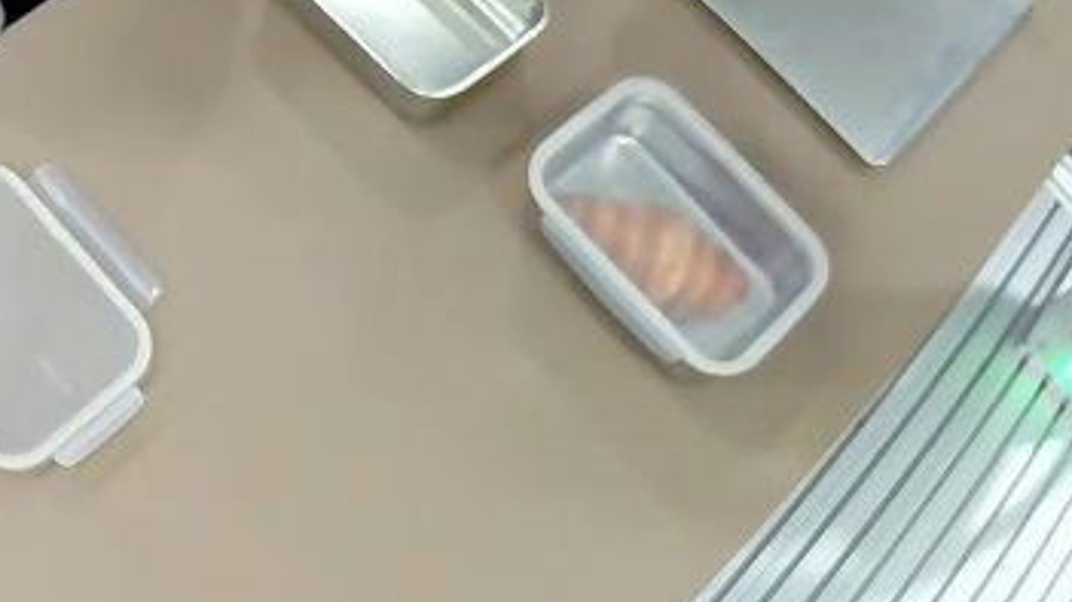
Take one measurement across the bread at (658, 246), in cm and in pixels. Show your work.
True size: about 10.9 cm
Edges: (612, 200), (726, 314)
Apparent size = sqrt((726 - 612)^2 + (314 - 200)^2) = 161 px
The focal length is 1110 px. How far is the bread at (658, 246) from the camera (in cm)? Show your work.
Distance = focal length * true size / apparent size = 1110 * 10.9 / 161 = 75.1 cm
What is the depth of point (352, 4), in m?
0.758
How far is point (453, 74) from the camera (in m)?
0.756
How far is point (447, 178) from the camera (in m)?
0.734
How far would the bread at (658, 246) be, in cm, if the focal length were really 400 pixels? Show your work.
Distance = focal length * true size / apparent size = 400 * 10.9 / 161 = 27.1 cm
